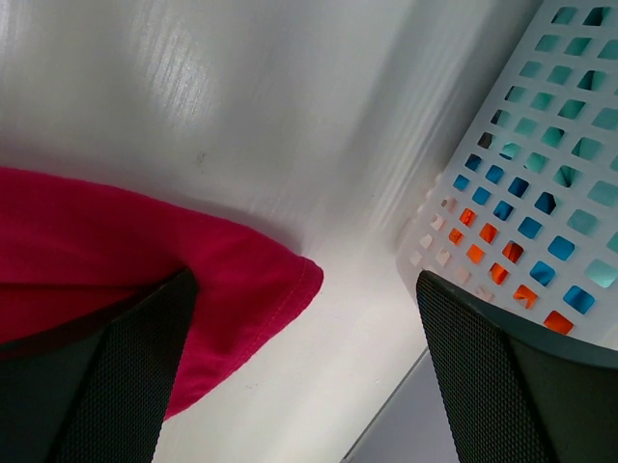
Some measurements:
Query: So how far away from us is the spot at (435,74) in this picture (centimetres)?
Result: 16.0 centimetres
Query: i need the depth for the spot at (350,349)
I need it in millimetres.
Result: 252 millimetres
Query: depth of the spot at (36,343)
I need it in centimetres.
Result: 7.6 centimetres
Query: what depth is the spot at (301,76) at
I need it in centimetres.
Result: 13.2 centimetres
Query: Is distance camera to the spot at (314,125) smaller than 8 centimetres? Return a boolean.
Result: false
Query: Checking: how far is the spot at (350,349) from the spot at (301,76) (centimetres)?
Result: 18.2 centimetres
